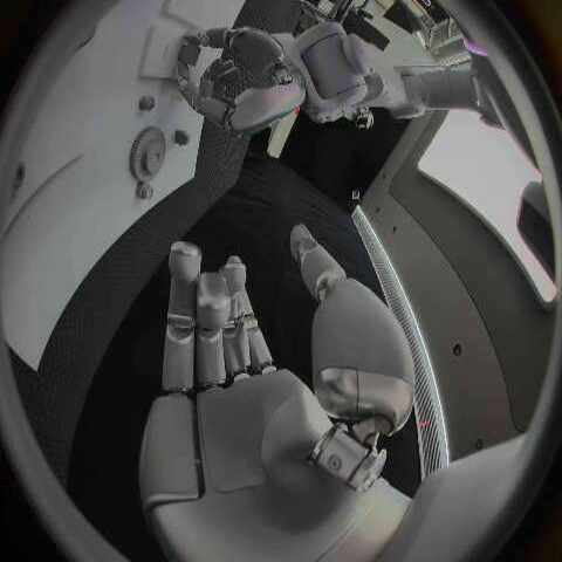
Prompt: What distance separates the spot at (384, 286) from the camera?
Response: It's 1.395 meters away.

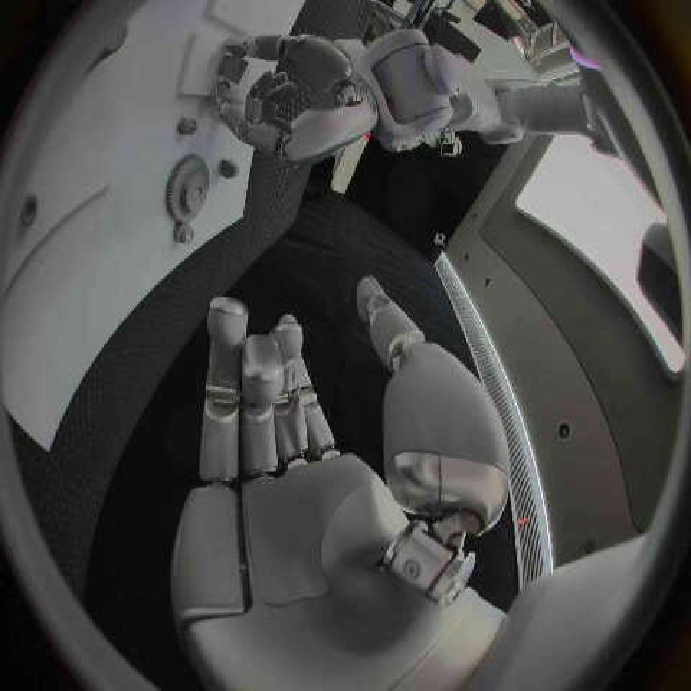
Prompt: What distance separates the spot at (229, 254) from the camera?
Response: It's 0.322 meters away.

